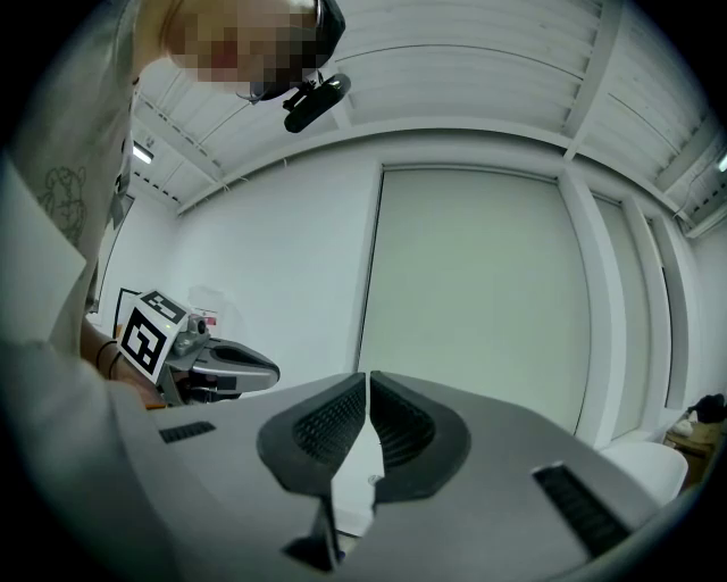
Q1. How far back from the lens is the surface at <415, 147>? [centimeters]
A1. 100.9 cm

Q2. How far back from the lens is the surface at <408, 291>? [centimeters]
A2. 96.2 cm

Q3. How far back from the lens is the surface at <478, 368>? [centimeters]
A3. 76.1 cm

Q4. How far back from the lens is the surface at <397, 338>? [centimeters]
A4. 91.6 cm

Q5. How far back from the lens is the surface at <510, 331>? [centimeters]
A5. 75.7 cm

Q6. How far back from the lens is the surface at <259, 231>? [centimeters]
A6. 123.9 cm

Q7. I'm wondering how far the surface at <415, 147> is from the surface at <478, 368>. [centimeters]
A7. 149.4 cm

